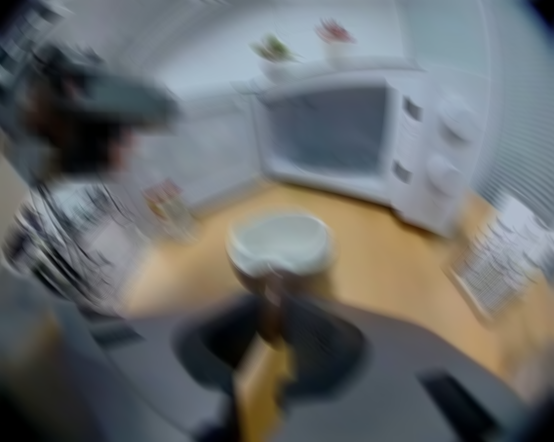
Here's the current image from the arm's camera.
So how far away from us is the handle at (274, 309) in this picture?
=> About 9.1 cm.
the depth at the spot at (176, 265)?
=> About 22.0 cm.
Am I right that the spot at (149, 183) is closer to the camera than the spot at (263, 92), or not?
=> Yes.
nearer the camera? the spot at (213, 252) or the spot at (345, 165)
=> The spot at (213, 252).
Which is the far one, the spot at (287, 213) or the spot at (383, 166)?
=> The spot at (383, 166).
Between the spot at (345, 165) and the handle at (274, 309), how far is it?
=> About 36.9 cm.
